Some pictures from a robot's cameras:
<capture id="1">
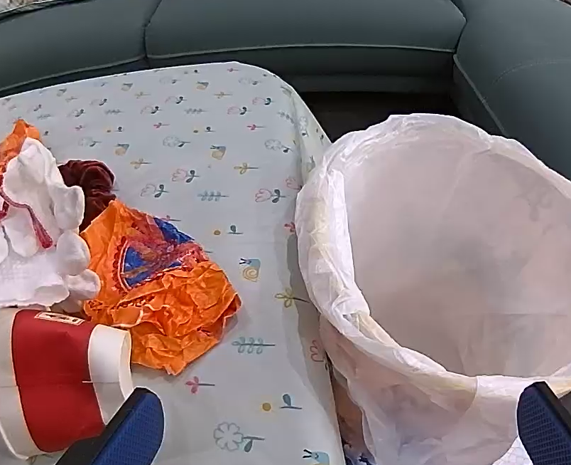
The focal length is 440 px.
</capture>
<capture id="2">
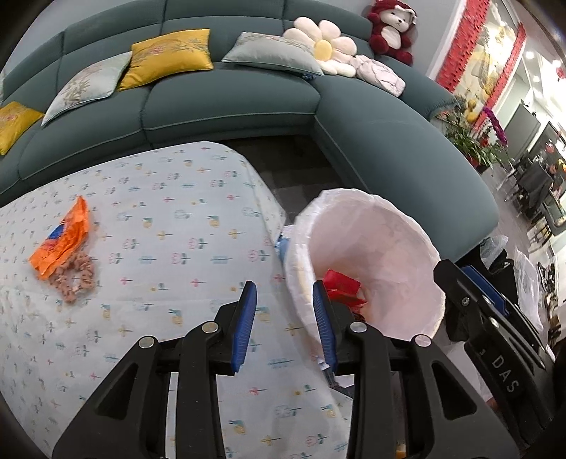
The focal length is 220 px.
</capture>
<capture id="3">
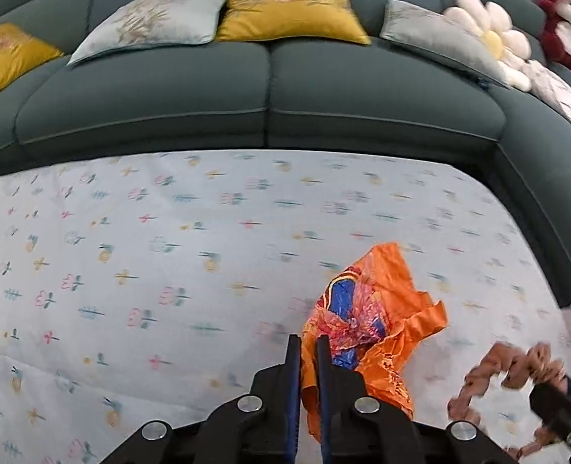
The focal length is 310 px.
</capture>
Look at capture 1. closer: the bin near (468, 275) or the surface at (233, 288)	The surface at (233, 288)
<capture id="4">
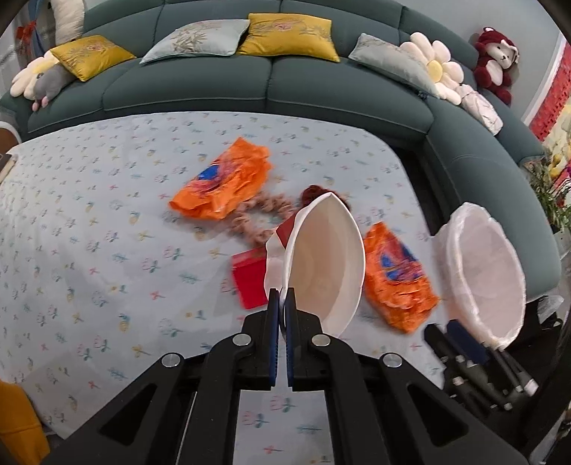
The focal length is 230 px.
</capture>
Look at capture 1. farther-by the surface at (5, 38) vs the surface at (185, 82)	34.2 cm
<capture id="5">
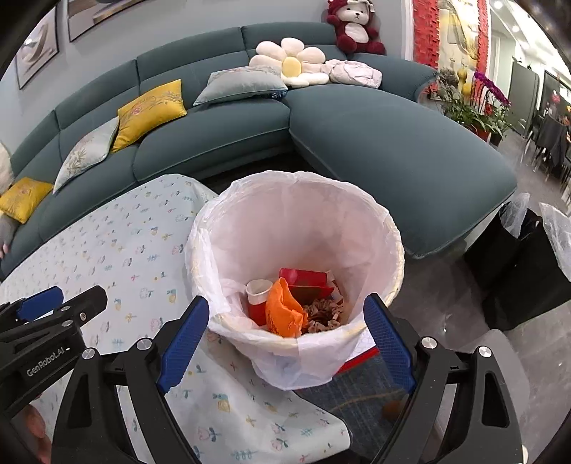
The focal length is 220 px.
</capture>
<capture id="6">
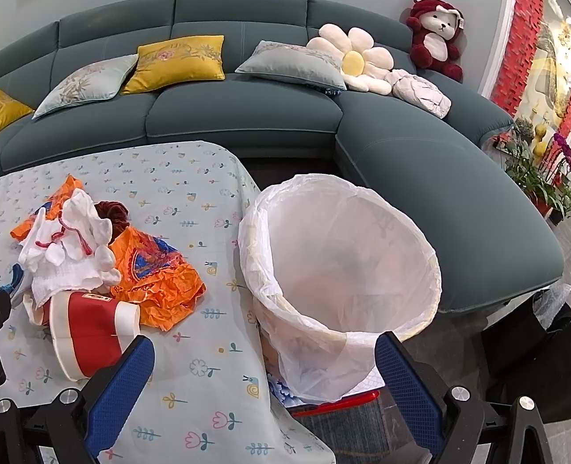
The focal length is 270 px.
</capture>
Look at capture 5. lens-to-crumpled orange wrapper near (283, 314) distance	25.8 cm
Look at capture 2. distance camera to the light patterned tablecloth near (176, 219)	27.1 cm
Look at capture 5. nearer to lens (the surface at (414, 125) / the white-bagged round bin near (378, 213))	The white-bagged round bin near (378, 213)
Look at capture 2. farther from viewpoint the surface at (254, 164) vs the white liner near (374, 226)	The surface at (254, 164)
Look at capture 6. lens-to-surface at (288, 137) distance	94.7 cm
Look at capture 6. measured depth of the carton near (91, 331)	17.6 cm
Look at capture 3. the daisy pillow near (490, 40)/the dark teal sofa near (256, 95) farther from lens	The daisy pillow
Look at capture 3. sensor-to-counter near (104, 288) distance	21.5 cm
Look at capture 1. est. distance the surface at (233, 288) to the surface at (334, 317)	7.5 cm
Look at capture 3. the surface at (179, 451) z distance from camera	5.9 cm
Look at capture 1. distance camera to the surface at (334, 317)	23.0 cm
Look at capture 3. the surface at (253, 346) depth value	19.9 cm
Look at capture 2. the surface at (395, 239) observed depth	35.1 cm
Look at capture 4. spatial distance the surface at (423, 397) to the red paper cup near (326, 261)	10.6 cm
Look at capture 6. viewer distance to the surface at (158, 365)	20.7 cm
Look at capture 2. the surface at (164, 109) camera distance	58.7 cm
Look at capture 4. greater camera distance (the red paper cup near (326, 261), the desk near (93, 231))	The desk
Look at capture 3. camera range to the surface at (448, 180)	34.3 cm
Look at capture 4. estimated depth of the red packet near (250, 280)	20.5 cm
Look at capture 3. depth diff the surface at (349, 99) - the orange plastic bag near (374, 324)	54.7 cm
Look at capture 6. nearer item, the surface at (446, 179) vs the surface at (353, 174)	The surface at (446, 179)
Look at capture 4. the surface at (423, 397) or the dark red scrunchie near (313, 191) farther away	The dark red scrunchie near (313, 191)
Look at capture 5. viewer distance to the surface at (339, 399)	47.4 cm
